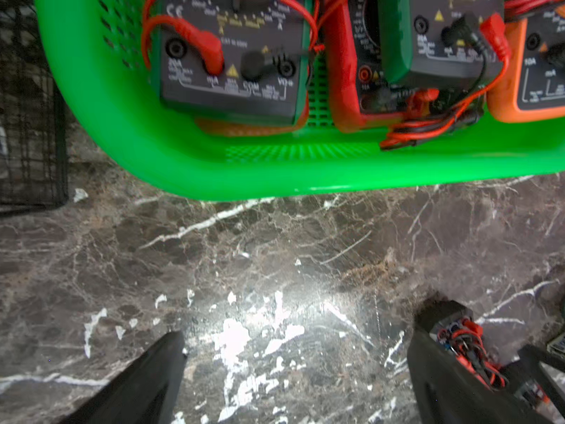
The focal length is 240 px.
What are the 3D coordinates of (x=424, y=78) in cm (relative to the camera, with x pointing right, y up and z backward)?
(8.8, 7.7, -14.2)

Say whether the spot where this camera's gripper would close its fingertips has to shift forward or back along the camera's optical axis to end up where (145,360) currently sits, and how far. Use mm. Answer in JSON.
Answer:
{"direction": "back", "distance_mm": 19}

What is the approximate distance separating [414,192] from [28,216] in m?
0.35

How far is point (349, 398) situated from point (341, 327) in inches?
3.58

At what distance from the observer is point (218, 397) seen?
24.3 centimetres

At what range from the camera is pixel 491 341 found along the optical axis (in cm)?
32.6

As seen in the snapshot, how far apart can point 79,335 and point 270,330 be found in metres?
0.16

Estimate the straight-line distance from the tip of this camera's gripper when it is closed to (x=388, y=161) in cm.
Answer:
11.2

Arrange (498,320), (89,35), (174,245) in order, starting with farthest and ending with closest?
(498,320) > (174,245) > (89,35)

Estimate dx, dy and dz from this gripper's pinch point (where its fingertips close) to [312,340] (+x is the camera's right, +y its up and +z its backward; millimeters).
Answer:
(28, -81, -163)

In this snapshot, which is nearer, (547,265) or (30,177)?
(30,177)

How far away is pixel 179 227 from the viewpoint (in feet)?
0.70

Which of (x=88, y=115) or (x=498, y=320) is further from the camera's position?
(x=498, y=320)

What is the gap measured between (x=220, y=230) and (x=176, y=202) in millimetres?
43

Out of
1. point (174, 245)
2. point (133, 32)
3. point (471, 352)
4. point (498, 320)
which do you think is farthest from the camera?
point (498, 320)

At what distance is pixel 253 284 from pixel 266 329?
0.05 metres

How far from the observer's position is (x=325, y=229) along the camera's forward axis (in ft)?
0.80

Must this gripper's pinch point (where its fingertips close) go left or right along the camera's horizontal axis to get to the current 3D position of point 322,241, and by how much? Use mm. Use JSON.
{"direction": "right", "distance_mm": 37}

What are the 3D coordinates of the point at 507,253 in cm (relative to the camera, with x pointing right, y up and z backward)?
(31.1, -5.4, -30.9)

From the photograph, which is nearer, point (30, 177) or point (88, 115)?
point (88, 115)

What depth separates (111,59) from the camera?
11.6 cm

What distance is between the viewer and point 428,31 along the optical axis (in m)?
0.13

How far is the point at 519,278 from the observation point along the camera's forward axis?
1.054 feet

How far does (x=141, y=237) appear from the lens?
20.7 centimetres

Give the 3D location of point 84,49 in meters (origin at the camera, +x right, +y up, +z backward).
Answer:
(-0.083, 0.064, -0.104)

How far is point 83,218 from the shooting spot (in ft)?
0.64

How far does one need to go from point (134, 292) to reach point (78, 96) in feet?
0.53
